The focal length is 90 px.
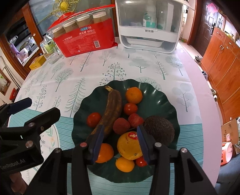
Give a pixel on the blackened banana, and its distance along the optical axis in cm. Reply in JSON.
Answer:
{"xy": [111, 111], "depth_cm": 18.2}

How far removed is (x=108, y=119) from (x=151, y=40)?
33.8cm

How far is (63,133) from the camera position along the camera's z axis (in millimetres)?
208

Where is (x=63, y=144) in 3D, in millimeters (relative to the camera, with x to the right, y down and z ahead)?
(-153, 110, 194)

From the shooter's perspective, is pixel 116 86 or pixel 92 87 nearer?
pixel 116 86

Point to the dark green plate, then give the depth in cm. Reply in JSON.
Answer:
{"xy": [163, 97], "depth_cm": 20.3}

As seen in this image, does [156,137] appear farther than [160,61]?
No

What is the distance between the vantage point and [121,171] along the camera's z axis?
0.475ft

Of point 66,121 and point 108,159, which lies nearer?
point 108,159

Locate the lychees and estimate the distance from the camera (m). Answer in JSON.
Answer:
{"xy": [121, 125], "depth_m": 0.165}

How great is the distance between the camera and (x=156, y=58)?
1.024ft

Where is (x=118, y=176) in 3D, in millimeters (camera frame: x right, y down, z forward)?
(-4, 143, 136)

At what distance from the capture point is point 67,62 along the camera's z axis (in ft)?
1.198

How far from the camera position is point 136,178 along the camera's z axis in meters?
0.129

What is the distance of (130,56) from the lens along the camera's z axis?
12.94 inches

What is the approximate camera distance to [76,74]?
12.21 inches

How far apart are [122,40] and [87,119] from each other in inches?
13.56

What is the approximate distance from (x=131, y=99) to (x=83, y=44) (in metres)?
0.352

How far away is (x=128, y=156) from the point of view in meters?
0.134

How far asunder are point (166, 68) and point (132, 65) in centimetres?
12.8
